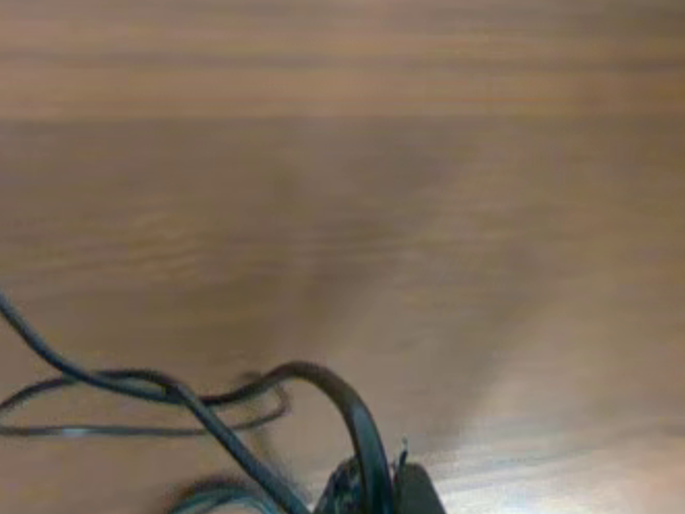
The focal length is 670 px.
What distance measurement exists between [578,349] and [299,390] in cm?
22.0

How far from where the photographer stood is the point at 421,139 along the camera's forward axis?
1.591 ft

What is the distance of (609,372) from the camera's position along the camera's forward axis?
20.00 inches

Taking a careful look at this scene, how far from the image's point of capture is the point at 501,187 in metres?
0.501

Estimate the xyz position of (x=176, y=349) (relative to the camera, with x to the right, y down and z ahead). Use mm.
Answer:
(-99, 56, 413)

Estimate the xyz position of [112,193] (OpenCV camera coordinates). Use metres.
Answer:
(-0.137, -0.038, 0.415)

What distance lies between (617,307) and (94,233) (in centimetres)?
38.6

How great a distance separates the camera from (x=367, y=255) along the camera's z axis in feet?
1.507

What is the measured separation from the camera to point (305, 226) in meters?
0.449

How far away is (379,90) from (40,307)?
26.1cm

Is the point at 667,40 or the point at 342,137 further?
the point at 667,40

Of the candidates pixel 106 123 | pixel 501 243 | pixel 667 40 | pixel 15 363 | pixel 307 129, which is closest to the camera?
pixel 15 363

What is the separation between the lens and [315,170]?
1.499 ft

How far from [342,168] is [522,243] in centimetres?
14.9

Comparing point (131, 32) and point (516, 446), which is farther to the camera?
point (516, 446)

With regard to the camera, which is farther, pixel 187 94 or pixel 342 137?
pixel 342 137

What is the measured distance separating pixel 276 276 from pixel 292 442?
105 mm

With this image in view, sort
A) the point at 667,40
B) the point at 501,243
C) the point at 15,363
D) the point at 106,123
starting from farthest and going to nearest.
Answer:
the point at 667,40 → the point at 501,243 → the point at 106,123 → the point at 15,363

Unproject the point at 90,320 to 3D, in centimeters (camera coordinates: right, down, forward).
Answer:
(-14.5, 3.7, 40.1)

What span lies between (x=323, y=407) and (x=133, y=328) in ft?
0.417

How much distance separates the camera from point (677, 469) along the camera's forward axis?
51.5 centimetres

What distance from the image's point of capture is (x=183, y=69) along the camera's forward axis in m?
0.439

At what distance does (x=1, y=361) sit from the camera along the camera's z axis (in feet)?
1.260
